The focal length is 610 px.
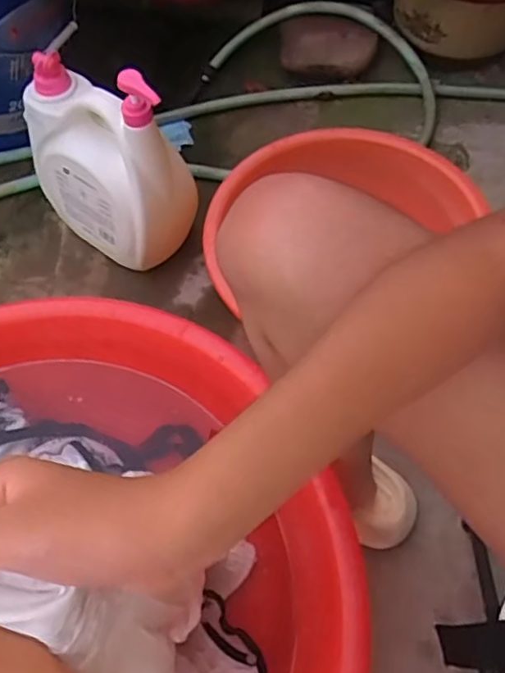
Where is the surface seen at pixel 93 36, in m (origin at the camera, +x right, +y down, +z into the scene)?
(-0.290, -0.549, 1.071)

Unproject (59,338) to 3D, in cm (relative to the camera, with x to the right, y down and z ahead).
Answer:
(-22.1, 0.1, 68.5)

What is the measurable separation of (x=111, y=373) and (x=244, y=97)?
1.869 ft

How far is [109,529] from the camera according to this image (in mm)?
234

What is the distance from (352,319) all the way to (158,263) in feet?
2.097

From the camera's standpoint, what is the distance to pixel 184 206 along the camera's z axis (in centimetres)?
84.4

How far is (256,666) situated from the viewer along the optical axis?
0.605 metres

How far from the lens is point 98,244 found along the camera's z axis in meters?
0.903

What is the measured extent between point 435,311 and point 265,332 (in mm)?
132

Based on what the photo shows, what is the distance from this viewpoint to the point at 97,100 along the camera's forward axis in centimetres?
73.9

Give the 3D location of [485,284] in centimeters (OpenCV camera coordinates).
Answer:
(11.1, -2.6, 30.5)

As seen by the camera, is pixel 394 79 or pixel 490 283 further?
pixel 394 79

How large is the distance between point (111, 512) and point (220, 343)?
0.404 m

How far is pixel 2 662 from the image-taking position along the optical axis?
0.232 metres

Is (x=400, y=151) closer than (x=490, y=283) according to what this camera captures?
No

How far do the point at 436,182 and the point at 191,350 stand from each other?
42.8 cm

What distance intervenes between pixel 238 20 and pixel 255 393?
818 millimetres

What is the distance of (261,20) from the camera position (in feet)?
3.490

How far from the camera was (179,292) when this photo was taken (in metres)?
0.899

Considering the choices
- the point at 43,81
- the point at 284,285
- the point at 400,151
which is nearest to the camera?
the point at 284,285

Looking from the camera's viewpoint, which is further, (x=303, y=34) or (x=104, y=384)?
(x=303, y=34)

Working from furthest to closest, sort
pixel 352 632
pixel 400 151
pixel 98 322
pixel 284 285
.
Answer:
pixel 400 151, pixel 98 322, pixel 352 632, pixel 284 285

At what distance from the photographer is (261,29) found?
3.458 feet
